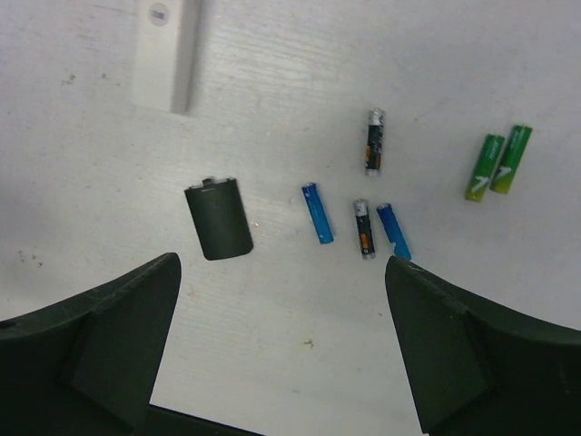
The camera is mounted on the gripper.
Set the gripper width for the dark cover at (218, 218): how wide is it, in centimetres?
3.9 centimetres
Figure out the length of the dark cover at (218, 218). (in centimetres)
6.0 centimetres
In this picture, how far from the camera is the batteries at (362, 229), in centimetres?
24.5 centimetres
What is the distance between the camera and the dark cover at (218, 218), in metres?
0.258 metres
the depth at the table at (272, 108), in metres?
0.237 metres
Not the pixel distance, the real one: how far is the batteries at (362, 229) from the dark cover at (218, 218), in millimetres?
102 millimetres
